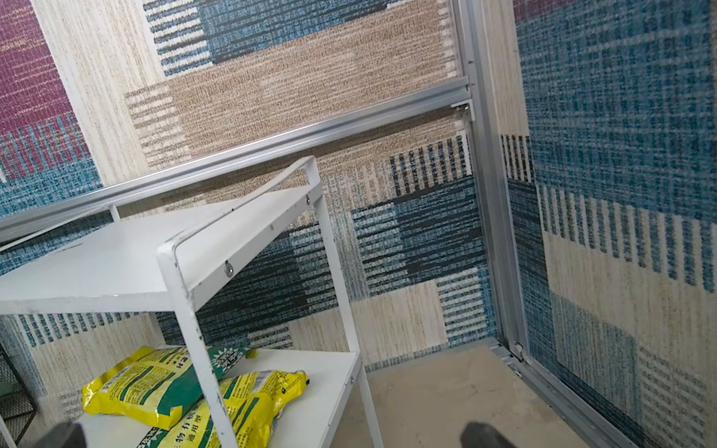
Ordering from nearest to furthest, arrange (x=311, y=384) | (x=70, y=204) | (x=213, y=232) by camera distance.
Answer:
(x=213, y=232)
(x=311, y=384)
(x=70, y=204)

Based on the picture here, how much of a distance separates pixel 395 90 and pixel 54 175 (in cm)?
52.6

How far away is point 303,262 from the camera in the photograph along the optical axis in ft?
2.258

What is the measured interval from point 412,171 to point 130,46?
0.452 metres

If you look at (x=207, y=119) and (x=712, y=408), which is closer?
(x=712, y=408)

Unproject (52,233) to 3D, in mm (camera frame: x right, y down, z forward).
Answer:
(-476, 14, 530)

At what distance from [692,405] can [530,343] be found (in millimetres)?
260

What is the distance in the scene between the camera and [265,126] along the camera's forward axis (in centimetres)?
57.6

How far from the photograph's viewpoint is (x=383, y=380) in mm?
665

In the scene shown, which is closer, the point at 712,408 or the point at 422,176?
the point at 712,408

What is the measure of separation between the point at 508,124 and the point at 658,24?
234 mm

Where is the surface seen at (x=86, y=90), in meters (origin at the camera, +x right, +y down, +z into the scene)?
(-0.386, -0.179, 0.492)

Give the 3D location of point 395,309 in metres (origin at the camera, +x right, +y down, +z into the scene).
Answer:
(0.056, 0.135, 0.700)

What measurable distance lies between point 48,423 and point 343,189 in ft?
2.112

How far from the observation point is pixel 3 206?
1.632 ft

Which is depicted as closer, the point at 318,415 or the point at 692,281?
the point at 318,415

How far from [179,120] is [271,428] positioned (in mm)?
415

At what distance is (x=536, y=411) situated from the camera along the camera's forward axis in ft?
1.837

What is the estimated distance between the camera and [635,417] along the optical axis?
545mm

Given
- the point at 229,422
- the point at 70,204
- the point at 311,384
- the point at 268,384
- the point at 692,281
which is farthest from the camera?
the point at 70,204

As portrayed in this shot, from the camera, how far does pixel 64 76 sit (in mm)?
479

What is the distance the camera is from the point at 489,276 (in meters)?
0.723

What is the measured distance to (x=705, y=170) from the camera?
382 millimetres
